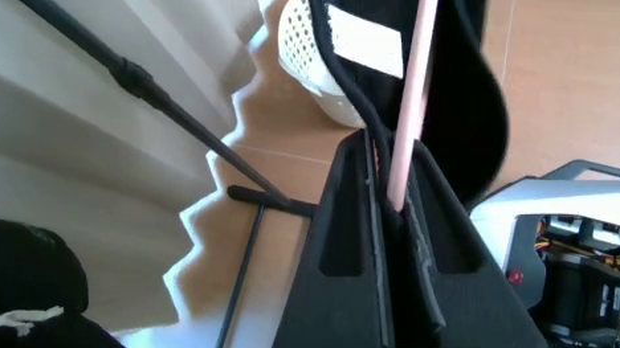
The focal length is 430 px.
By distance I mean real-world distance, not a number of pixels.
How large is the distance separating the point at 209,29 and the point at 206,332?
0.833 m

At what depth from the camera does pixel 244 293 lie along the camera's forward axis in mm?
1266

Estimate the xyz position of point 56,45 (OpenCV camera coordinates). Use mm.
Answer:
(-394, -201, 702)

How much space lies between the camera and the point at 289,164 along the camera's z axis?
135.9 centimetres

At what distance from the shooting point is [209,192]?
135.3cm

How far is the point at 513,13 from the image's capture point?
52.16 inches

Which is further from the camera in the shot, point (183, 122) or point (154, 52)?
point (154, 52)

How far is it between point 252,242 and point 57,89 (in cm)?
70.6

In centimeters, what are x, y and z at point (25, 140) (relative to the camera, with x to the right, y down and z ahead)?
(-46.6, -5.5, 74.9)

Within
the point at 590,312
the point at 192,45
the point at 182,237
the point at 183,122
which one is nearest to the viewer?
the point at 183,122

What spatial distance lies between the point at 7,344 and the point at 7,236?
20.9 cm

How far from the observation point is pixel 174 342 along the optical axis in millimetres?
1273

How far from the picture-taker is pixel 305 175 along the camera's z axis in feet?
4.376

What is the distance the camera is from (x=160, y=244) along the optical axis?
121.4 centimetres

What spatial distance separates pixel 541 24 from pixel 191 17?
3.438ft

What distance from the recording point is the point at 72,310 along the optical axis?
0.531 m

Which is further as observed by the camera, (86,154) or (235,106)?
(235,106)

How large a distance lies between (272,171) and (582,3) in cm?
111.8

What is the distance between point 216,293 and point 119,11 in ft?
2.653

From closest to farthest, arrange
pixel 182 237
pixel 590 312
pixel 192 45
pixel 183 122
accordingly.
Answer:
pixel 183 122 < pixel 590 312 < pixel 192 45 < pixel 182 237

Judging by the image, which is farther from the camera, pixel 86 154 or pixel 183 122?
pixel 86 154

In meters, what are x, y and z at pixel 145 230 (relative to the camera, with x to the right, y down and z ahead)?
(-0.416, 0.144, 1.138)

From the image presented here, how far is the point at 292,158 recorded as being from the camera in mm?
1363
